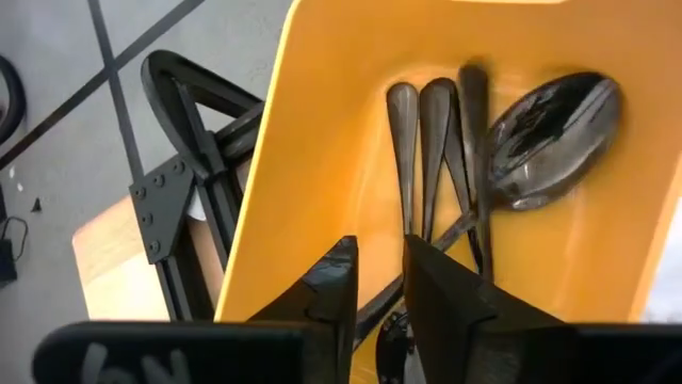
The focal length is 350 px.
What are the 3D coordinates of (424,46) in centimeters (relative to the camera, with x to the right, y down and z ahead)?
(4.0, -7.4, 17.2)

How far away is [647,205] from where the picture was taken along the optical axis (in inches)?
4.58

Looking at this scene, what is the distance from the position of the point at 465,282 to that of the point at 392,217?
0.382ft

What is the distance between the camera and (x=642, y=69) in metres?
0.13

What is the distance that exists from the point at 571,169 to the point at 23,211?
2.43 metres

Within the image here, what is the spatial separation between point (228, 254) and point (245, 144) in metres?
0.07

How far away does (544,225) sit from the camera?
0.529ft

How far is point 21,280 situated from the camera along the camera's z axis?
176.8 centimetres

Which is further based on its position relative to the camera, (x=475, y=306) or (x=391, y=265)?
(x=391, y=265)

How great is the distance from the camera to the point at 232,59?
1.30 m

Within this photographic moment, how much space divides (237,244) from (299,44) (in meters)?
0.08

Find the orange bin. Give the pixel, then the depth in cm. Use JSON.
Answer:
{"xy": [321, 140], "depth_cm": 16.7}

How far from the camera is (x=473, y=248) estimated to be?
0.546 feet

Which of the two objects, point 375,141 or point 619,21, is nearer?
point 619,21

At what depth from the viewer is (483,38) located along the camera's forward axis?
15.2 cm

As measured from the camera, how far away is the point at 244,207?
0.440ft

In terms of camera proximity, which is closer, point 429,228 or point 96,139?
point 429,228

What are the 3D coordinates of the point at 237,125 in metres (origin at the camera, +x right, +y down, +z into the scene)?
(-0.067, -0.043, 0.215)
